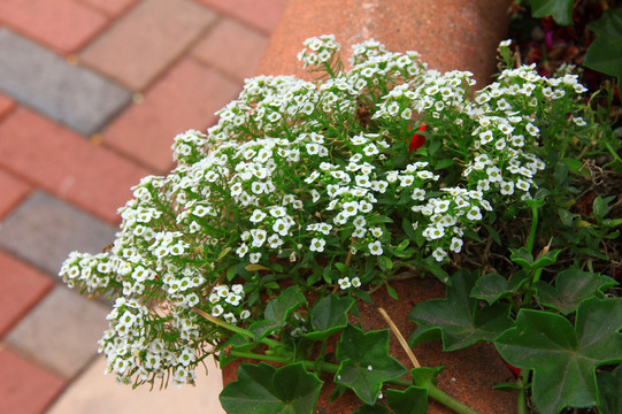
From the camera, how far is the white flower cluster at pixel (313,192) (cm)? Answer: approx. 72.4 cm
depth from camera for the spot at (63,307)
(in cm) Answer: approx. 121.4 cm
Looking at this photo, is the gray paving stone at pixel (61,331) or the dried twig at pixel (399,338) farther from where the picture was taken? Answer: the gray paving stone
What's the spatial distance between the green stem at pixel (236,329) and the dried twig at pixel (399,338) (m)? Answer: approx. 0.106 m
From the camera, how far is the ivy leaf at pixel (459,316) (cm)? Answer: approx. 71.0 cm
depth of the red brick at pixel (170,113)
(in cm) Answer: approx. 138.0 cm
